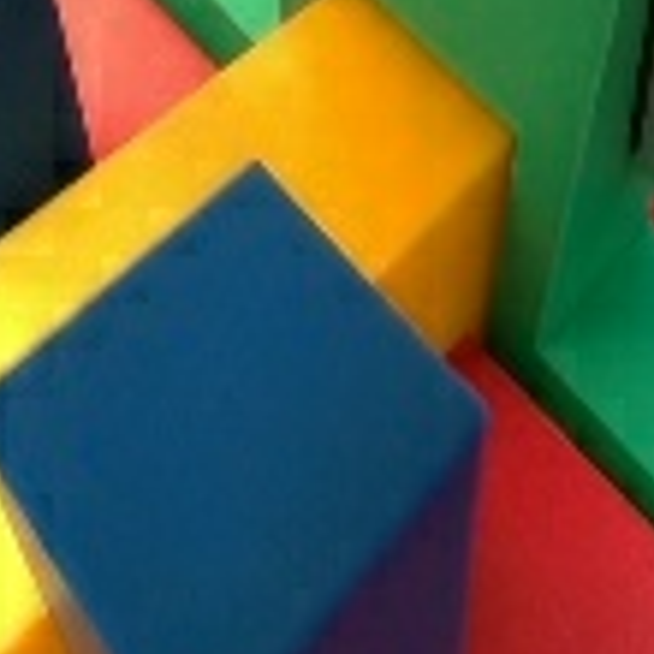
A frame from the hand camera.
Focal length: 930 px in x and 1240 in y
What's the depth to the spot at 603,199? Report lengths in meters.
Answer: About 0.125 meters
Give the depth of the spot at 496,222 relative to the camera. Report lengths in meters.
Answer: About 0.131 meters
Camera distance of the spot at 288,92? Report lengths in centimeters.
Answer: About 13.1 centimeters
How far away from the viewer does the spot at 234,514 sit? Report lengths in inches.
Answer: About 2.9 inches
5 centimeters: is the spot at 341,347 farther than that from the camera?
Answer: Yep
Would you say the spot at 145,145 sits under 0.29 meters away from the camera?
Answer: Yep
